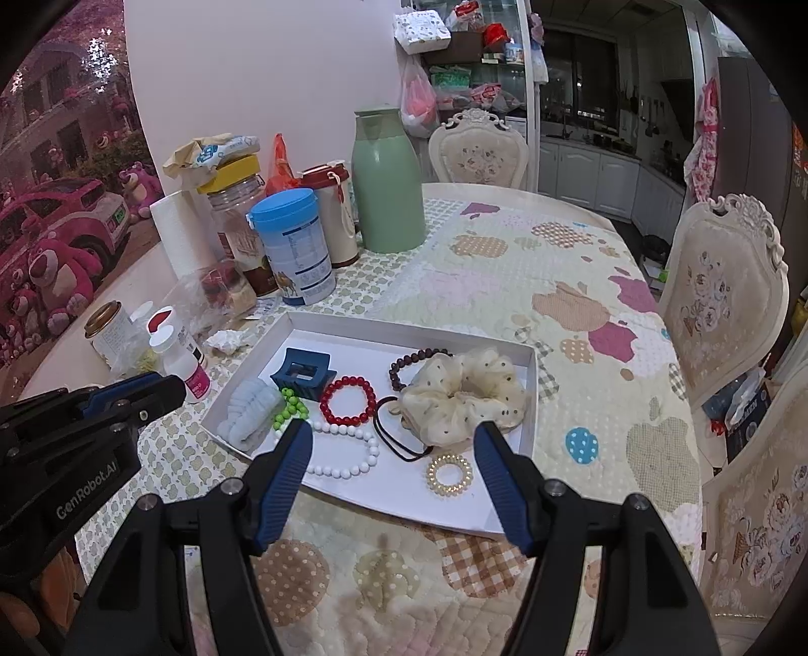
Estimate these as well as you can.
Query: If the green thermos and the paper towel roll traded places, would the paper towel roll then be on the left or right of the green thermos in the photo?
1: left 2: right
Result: 2
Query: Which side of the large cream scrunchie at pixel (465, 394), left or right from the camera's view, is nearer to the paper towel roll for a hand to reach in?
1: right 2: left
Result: 2
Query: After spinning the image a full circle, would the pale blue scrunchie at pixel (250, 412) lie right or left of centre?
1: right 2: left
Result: 2
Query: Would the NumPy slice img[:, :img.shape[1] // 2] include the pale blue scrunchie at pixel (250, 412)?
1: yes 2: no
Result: 1
